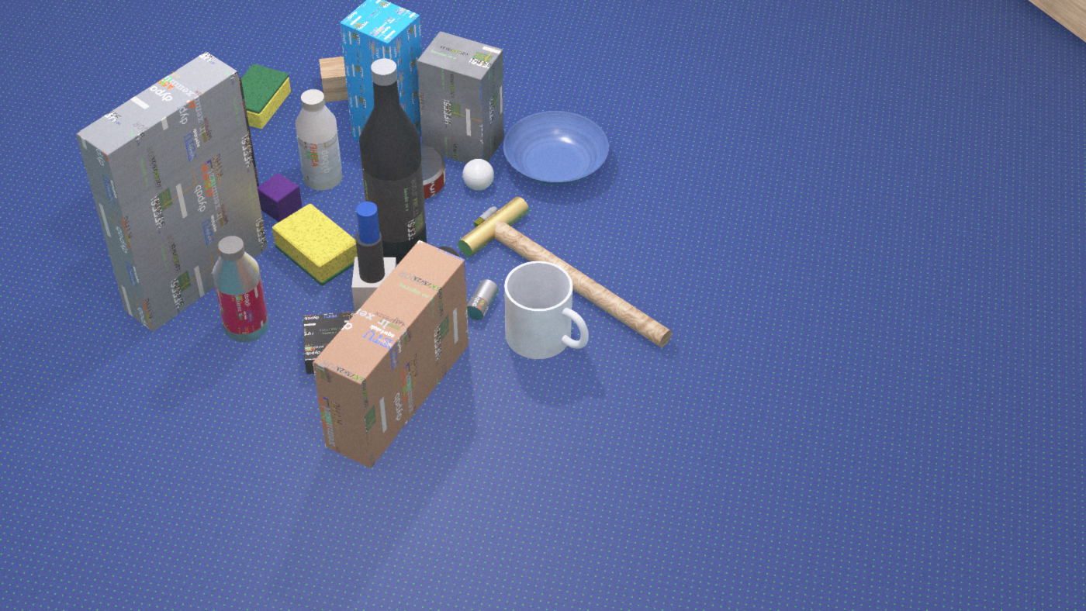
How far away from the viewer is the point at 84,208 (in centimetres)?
218.1

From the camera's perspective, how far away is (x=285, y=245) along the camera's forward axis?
2106mm

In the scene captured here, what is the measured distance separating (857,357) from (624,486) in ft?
1.178

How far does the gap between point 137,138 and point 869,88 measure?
42.78 inches

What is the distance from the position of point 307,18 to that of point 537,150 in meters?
0.461

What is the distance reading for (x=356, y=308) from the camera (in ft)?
6.717

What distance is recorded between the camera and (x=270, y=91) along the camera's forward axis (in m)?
2.292

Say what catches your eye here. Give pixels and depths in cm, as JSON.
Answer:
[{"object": "bottle", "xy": [392, 166], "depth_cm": 198.7}, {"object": "box", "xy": [461, 98], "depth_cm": 215.8}]

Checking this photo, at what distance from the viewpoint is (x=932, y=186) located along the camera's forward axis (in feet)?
7.296

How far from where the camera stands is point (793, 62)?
2.401m

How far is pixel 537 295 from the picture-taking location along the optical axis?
203.9cm

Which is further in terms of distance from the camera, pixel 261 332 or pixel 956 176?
pixel 956 176

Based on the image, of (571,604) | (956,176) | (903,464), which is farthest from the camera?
(956,176)

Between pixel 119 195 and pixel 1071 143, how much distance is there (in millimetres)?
1315

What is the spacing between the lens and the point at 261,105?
7.454 ft

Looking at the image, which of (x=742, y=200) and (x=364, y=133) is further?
(x=742, y=200)

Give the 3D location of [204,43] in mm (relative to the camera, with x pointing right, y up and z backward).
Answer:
(-508, 393, -2418)

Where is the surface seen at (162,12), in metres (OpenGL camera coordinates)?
(-0.583, 0.450, -2.468)
